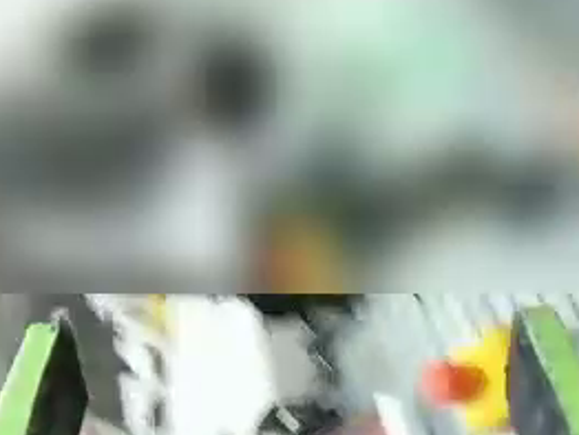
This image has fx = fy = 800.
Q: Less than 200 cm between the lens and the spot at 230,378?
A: Yep
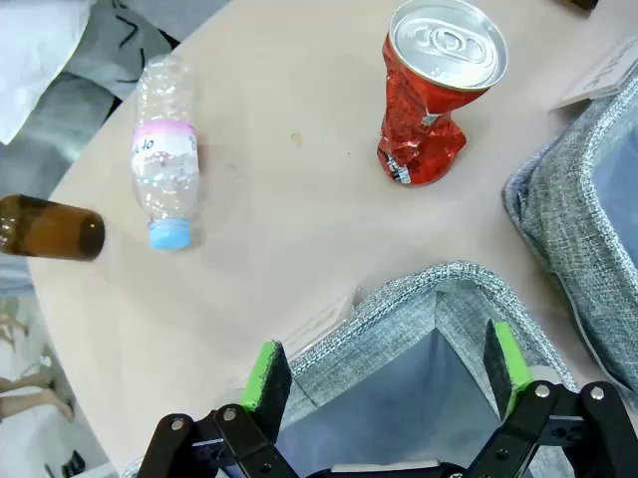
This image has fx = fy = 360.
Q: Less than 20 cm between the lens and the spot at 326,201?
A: Nope
